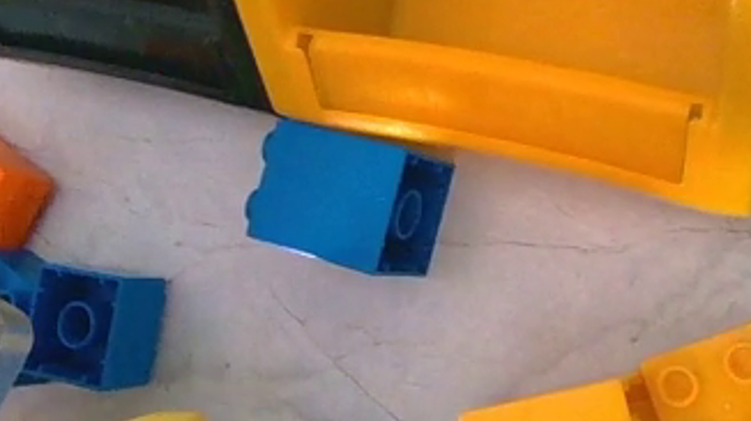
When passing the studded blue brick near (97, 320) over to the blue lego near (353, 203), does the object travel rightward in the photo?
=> Yes.
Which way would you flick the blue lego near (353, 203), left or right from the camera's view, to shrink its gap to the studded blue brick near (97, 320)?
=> Left.
